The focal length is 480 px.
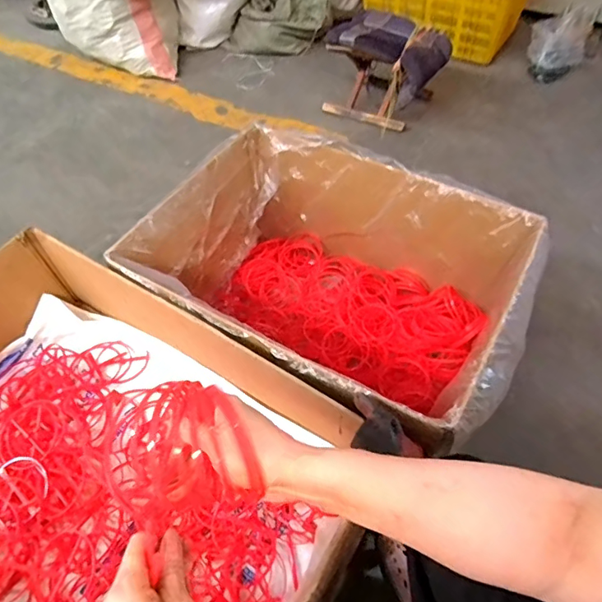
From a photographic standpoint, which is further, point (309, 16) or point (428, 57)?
point (309, 16)

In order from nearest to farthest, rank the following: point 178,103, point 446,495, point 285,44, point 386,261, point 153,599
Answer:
point 153,599 < point 446,495 < point 386,261 < point 178,103 < point 285,44

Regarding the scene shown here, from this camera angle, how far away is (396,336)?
908mm

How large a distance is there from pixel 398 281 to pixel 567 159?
809 mm

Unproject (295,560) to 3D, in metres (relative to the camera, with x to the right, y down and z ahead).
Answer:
(-0.007, 0.346, 0.639)

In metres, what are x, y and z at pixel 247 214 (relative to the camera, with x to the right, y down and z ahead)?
(-0.115, -0.185, 1.020)

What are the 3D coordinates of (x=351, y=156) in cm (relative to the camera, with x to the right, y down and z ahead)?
(9.4, -26.9, 89.3)

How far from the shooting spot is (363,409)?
0.567 m

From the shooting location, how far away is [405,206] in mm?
893

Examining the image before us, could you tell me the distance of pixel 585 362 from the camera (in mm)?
1011

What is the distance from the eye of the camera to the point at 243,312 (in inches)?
42.26

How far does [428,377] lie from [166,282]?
19.11 inches

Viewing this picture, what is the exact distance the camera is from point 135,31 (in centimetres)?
161.3

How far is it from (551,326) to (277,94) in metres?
1.154

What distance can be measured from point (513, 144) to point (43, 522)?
1.585m

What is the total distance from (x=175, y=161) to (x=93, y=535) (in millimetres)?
1072

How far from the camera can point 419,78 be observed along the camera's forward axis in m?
1.381

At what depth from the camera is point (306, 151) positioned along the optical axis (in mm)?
927

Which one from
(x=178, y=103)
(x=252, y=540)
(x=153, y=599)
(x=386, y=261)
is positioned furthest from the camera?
(x=178, y=103)

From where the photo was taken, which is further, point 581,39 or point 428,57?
point 581,39

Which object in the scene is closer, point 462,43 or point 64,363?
point 64,363

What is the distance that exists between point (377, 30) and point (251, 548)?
4.750 feet

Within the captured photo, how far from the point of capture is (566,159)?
1415 mm
